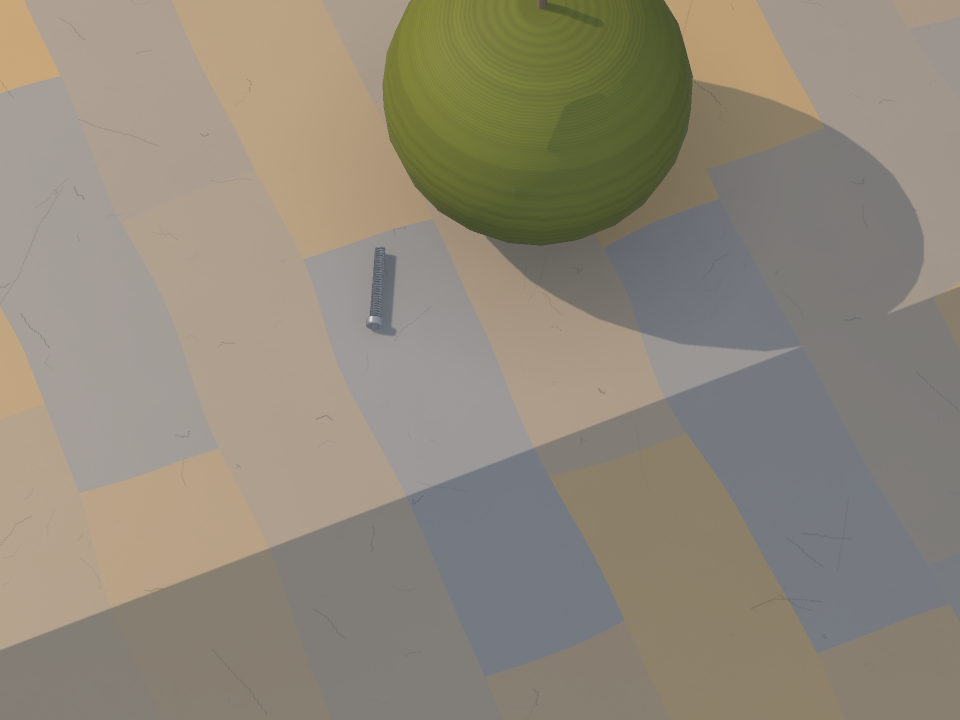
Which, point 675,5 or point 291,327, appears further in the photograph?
point 675,5

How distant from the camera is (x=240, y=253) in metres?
0.659

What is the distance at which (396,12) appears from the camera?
27.50 inches

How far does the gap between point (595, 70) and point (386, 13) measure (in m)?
0.115

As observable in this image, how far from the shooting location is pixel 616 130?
60.6 cm

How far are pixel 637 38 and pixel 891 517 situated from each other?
0.462 ft

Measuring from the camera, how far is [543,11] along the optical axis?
0.605 metres

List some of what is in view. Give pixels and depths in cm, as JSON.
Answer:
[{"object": "bolt", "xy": [377, 290], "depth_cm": 65.0}]

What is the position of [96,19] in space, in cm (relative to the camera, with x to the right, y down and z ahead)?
(-11.2, -9.9, 69.7)

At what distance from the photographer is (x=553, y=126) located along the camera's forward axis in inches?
23.67

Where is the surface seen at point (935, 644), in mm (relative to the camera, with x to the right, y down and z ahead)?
(116, 72, 606)

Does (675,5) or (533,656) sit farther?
(675,5)

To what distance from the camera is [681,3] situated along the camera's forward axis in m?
0.701

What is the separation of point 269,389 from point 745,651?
14.4 centimetres

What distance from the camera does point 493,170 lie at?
0.608 metres

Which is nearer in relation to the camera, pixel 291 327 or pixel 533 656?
pixel 533 656

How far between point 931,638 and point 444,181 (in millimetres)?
171

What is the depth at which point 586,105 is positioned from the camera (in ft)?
1.973
